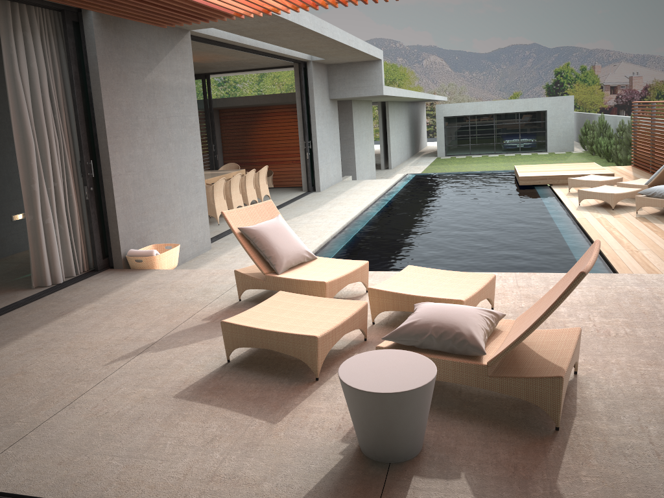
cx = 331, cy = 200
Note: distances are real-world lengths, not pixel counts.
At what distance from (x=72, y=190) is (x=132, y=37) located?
6.60ft

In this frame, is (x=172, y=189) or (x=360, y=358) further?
(x=172, y=189)

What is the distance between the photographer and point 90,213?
21.3 feet

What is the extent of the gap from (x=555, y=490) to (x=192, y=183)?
6.77 meters

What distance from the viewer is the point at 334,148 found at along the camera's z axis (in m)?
16.0

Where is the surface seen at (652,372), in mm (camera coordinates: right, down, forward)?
(1892, 1012, 3381)

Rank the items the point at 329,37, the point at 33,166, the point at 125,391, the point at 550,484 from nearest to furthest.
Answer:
1. the point at 550,484
2. the point at 125,391
3. the point at 33,166
4. the point at 329,37

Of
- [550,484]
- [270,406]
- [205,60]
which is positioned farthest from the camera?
[205,60]

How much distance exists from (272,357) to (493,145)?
2779 cm

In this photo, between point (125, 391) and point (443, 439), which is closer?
point (443, 439)

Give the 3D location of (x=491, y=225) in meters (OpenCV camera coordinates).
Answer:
(2.56, 0.40, 9.21)

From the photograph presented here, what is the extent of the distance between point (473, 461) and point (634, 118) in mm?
15057

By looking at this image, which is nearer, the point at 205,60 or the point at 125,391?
the point at 125,391

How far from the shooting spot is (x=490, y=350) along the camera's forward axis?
10.4 feet

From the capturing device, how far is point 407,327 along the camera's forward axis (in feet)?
10.7

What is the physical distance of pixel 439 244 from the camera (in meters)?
8.21

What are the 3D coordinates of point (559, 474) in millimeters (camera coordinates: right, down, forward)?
(998, 1201, 2516)

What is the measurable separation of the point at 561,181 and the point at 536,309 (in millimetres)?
10497

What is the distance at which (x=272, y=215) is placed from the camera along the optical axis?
560cm

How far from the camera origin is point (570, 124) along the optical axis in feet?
94.1

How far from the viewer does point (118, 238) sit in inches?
262

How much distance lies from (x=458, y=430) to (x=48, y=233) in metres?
4.90

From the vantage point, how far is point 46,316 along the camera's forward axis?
514cm
